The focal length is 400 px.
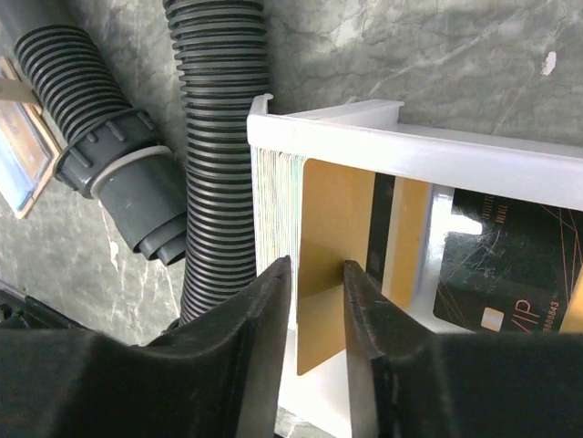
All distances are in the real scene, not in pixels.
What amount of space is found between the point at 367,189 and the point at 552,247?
7.3cm

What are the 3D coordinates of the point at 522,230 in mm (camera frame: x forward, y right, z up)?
(144, 89, -4)

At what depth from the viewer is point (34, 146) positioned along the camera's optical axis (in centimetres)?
38.5

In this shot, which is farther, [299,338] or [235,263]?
[235,263]

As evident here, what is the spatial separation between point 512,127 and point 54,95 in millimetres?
271

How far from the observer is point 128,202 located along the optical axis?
0.250 meters

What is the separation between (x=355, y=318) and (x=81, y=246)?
403 millimetres

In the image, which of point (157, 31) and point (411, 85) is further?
point (157, 31)

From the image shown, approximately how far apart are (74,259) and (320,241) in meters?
0.393

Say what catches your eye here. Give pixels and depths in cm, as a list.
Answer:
- white tray (484, 164): 8.9 cm
- black card (511, 265): 15.0 cm
- upright gold card (329, 228): 13.7 cm

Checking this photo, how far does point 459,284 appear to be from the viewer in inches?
6.53

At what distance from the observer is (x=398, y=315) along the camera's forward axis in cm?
8.9

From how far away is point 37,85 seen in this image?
273 mm

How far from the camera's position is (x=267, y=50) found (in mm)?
207

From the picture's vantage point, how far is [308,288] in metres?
0.137

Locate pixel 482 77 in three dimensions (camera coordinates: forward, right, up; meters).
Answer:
(0.152, 0.077, 0.057)

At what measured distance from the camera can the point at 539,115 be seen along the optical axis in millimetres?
144

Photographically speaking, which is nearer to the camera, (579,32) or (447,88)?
(579,32)
